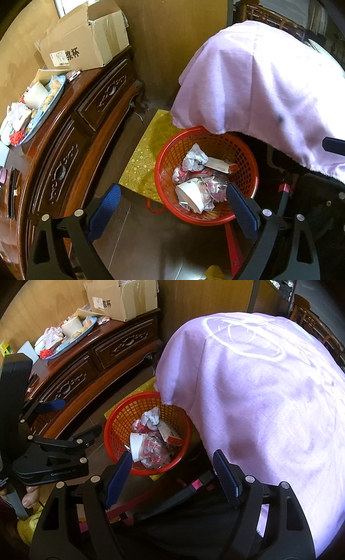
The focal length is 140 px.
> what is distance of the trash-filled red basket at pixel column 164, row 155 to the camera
28.1 centimetres
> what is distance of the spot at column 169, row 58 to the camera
53.6 centimetres
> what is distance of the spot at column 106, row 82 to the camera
42.9 centimetres
